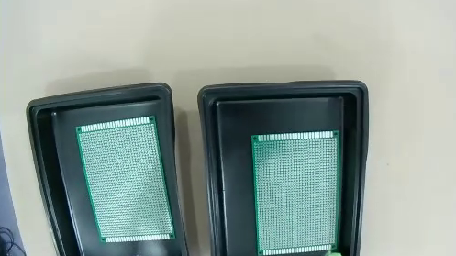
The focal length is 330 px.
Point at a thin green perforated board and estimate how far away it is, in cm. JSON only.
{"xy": [297, 175], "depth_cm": 30.0}
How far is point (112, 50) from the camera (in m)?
0.274
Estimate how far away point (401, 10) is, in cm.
26.4
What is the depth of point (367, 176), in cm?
30.2
